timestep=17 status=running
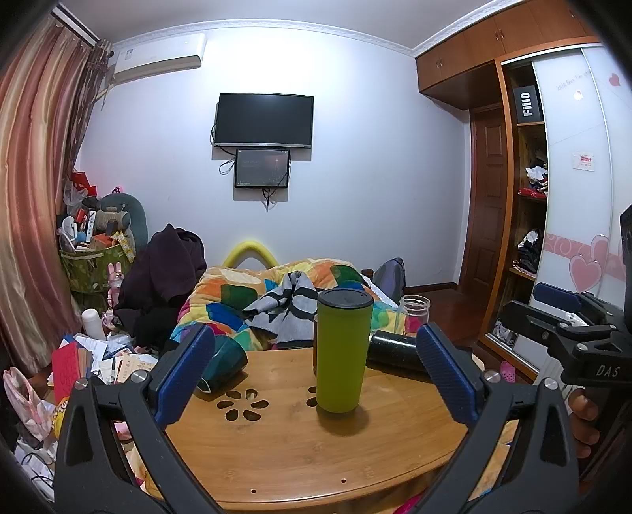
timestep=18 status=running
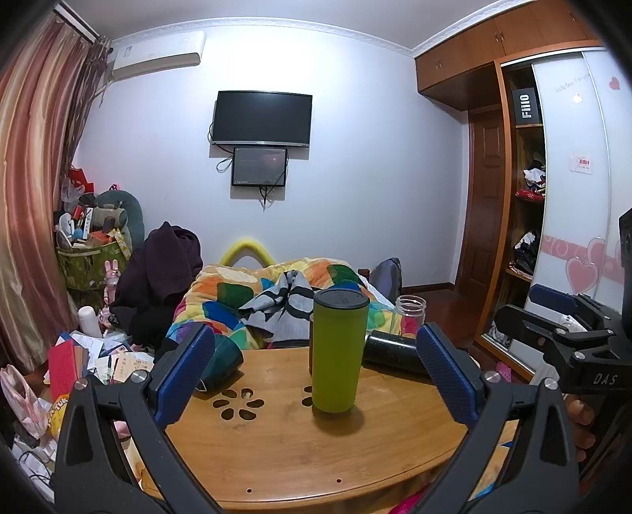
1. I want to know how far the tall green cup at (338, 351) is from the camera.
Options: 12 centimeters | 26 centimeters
26 centimeters
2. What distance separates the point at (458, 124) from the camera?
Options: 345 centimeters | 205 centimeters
205 centimeters
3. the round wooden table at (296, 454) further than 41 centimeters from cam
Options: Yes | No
No
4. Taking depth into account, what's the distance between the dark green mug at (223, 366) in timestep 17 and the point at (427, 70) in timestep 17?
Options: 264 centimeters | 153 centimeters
264 centimeters
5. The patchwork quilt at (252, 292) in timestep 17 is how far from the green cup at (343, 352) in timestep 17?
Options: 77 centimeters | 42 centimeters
77 centimeters
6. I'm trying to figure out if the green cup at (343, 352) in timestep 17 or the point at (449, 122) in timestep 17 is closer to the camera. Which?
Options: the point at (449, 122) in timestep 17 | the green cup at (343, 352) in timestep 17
the green cup at (343, 352) in timestep 17
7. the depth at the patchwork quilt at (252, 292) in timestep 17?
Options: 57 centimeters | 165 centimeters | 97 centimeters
97 centimeters
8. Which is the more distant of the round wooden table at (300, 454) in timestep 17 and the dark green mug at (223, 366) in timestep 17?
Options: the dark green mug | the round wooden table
the dark green mug
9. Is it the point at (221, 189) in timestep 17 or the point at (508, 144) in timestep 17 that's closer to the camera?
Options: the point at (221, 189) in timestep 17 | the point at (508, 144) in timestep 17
the point at (508, 144) in timestep 17
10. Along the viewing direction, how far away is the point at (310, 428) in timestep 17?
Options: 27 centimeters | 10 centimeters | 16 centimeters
27 centimeters
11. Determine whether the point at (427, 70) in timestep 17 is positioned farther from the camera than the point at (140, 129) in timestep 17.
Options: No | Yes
Yes
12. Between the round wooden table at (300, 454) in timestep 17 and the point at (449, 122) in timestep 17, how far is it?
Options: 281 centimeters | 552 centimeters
281 centimeters
